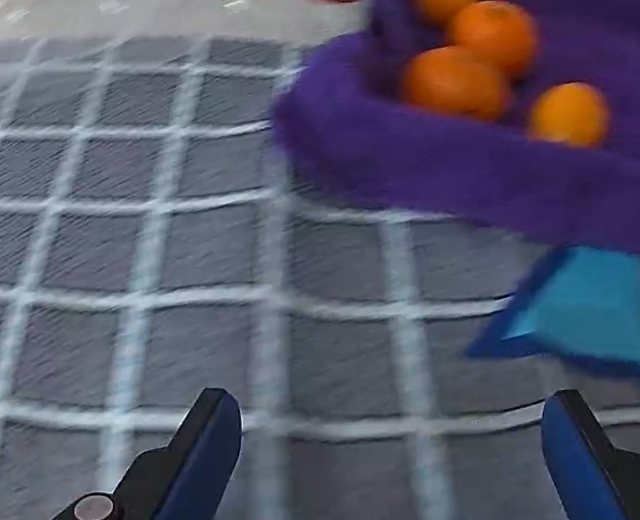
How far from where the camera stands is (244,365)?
0.152 metres

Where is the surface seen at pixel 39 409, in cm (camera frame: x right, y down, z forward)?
(-8.3, 4.3, 14.2)

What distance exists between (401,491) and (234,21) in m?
0.232

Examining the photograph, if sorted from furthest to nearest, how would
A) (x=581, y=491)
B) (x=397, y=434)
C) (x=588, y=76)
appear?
1. (x=588, y=76)
2. (x=397, y=434)
3. (x=581, y=491)

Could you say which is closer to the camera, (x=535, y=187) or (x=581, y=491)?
(x=581, y=491)

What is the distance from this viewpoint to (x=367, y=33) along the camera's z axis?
0.693 ft

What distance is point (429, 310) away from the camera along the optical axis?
17.0 centimetres

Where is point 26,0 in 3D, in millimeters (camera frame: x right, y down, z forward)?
(-159, -133, 237)

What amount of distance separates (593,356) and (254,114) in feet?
0.515

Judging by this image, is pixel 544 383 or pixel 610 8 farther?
pixel 610 8

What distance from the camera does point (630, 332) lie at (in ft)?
0.550

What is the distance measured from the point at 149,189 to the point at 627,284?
0.585 ft

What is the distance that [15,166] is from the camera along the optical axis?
19.7 cm

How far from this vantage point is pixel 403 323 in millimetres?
167

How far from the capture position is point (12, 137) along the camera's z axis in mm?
206

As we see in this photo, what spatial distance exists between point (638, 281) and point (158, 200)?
7.03 inches

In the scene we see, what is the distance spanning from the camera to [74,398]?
144 millimetres

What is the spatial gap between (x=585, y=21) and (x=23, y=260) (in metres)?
0.331

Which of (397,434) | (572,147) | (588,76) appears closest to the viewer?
(397,434)

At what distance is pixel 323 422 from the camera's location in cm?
14.4

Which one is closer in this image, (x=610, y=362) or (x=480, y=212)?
(x=610, y=362)

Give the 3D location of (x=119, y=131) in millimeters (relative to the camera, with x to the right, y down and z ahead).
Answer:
(-83, -51, 210)

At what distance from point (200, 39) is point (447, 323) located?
17.5 centimetres
